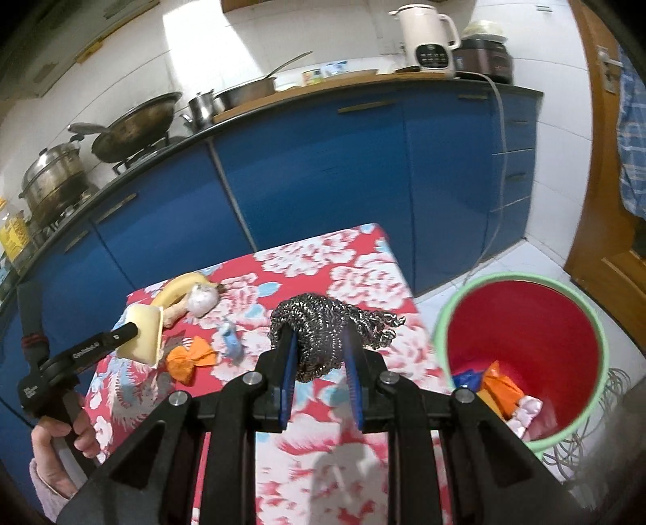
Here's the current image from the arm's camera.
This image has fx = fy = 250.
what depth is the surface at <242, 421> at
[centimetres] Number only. 6
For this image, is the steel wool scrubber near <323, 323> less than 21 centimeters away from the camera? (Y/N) Y.
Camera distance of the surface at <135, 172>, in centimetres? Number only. 41
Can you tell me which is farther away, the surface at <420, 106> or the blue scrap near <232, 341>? surface at <420, 106>
